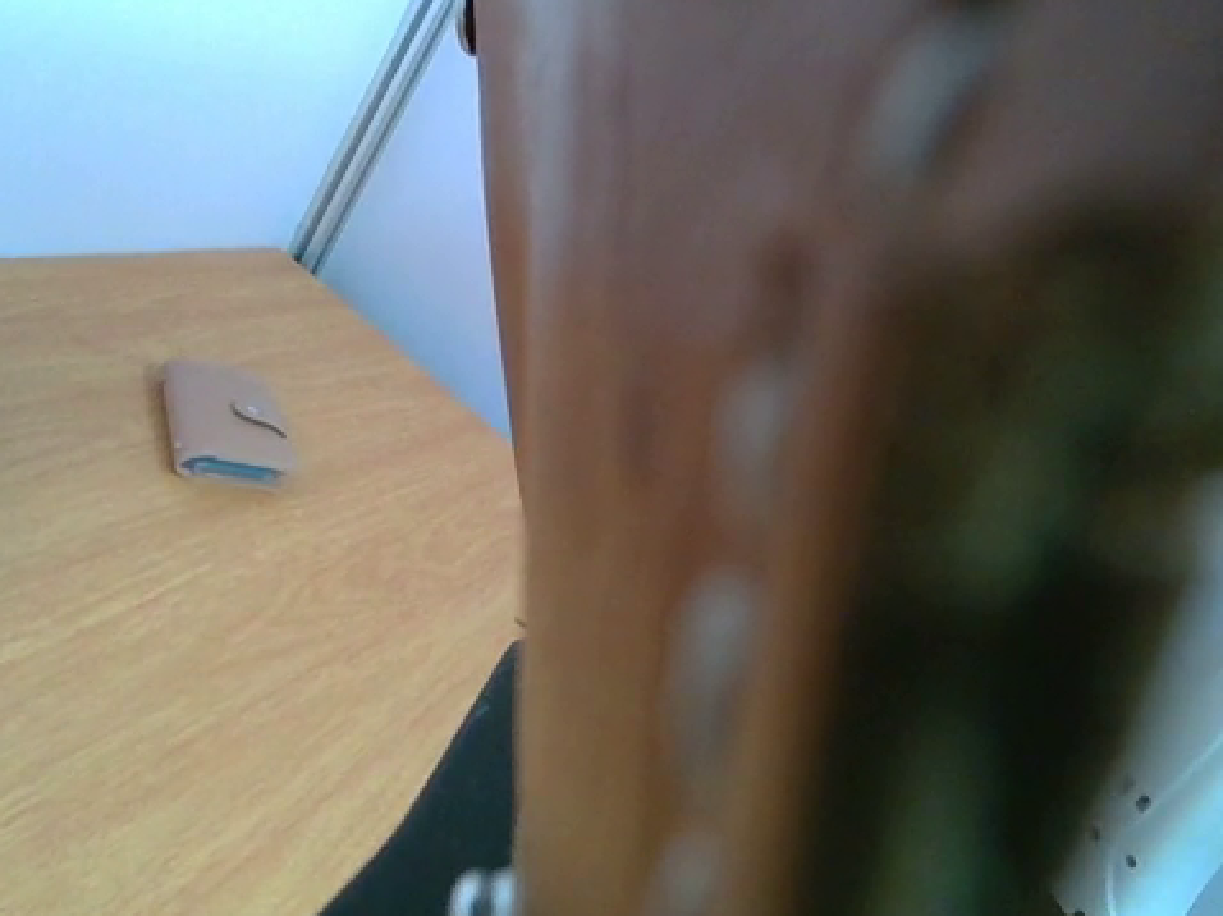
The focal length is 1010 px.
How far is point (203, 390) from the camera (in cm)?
67.8
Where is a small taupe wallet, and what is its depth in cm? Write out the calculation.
Location: (226, 423)
Opposite edges: (168, 417), (285, 428)
Size in pixels = sqrt((285 - 168)^2 + (428 - 417)^2) = 118 px
Real size ≈ 7.7 cm
Distance = focal length * real size / size in pixels = 1010 * 7.7 / 118 = 65.9 cm
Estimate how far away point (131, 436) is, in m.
0.629
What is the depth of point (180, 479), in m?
0.622
